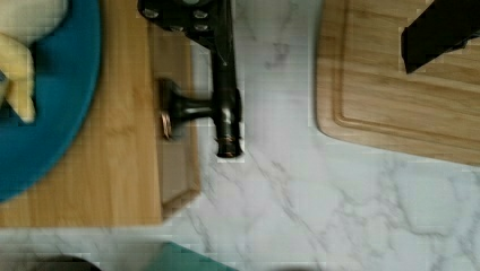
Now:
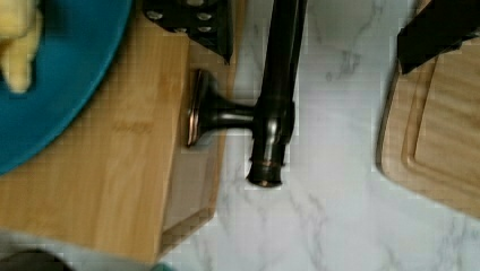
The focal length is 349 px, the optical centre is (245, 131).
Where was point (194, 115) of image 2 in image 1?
[165, 114]
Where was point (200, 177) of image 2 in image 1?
[181, 163]
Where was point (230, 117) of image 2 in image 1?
[192, 111]
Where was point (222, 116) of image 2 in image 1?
[186, 111]
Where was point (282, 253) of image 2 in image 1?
[260, 212]
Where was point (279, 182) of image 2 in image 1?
[241, 152]
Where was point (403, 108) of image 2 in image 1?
[326, 80]
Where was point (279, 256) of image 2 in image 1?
[258, 215]
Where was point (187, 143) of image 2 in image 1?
[165, 137]
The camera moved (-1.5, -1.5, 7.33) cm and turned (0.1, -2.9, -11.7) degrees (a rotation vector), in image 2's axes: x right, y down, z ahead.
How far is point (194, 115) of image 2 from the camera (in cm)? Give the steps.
In image 1: (165, 114)
Lens distortion: small
Without the rotation = (165, 114) rotated by (-0.1, 2.9, 11.7) degrees = (188, 101)
Parallax in y = 101 - 115 = -14 px
Pixels from centre = 101 - 131 = -30 px
Depth = (focal length * move down - pixels from centre * move ahead) / parallax = (349 * (-1.5) - (-30) * 7.33) / (-14) = (-523.5 - (-219.9)) / (-14) = -303.6 / (-14) = 21.7 cm
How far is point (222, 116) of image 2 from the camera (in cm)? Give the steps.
In image 1: (186, 111)
Lens distortion: small
Without the rotation = (186, 111) rotated by (-0.1, 2.9, 11.7) degrees = (209, 102)
Parallax in y = 102 - 116 = -14 px
Pixels from centre = 102 - 131 = -29 px
Depth = (focal length * move down - pixels from centre * move ahead) / parallax = (349 * (-1.5) - (-29) * 7.33) / (-14) = (-523.5 - (-212.57)) / (-14) = -310.93 / (-14) = 22.2 cm
